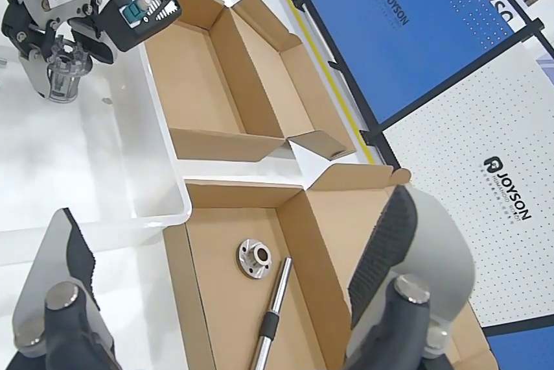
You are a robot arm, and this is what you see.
[INFO] distance from camera to the round flange located at (254, 256) (mm): 413
[INFO] the round flange located at (254, 256) measured width (mm): 53
[INFO] the long metal rod located at (271, 318) distance from lens (mm): 377
